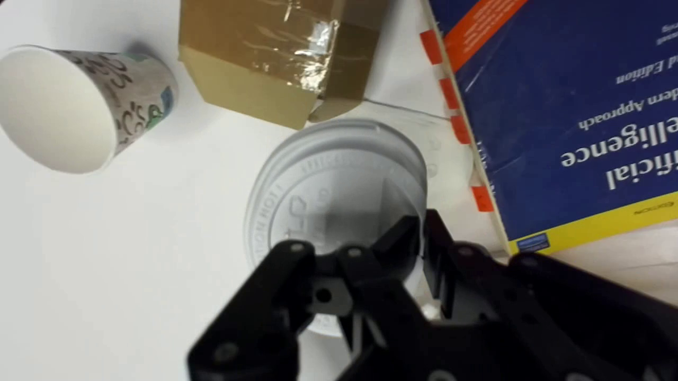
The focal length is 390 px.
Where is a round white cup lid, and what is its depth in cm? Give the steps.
Position in the image: (339, 182)
Opposite edges: (249, 203), (425, 169)
Size in pixels = √((425 − 249)² + (203 − 169)²) = 179 px
Real size ≈ 7.9 cm
Distance = focal length × real size ÷ size in pixels = 390 × 7.9 ÷ 179 = 17.2 cm
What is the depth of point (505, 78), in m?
0.283
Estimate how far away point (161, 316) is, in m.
0.486
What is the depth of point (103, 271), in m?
0.467
